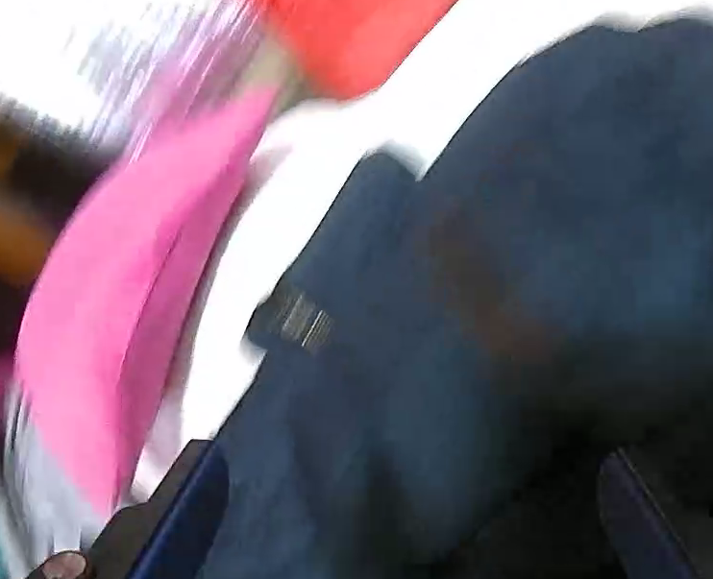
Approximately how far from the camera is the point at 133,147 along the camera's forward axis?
0.931 metres

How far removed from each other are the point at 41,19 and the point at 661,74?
0.894 metres

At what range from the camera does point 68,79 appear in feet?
2.737

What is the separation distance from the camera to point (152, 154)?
0.549 meters

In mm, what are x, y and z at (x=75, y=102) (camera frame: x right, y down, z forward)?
(-467, -304, 861)

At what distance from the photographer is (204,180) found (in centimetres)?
49.4

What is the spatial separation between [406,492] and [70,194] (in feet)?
2.937

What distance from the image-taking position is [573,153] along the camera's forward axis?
0.746 feet

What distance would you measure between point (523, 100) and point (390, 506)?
0.198 m

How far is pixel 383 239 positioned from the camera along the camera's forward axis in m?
0.339

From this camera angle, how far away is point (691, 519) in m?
0.078

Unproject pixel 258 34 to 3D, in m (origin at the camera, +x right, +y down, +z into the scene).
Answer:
(-0.154, -0.388, 0.838)

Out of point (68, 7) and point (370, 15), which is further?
point (68, 7)

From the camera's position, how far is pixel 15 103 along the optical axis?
0.841 m

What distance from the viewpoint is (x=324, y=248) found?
368 millimetres

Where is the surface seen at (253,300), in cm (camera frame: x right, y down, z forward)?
(-9.1, 0.9, 51.9)

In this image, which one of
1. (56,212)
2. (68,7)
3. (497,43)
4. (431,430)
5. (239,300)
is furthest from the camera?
(56,212)

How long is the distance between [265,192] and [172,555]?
48.5cm

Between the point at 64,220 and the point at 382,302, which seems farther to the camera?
the point at 64,220

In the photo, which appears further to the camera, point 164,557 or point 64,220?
point 64,220

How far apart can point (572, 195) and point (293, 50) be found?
1.875 ft

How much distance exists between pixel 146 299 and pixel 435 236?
0.300 m

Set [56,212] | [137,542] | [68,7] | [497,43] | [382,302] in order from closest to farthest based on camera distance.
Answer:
1. [137,542]
2. [382,302]
3. [497,43]
4. [68,7]
5. [56,212]
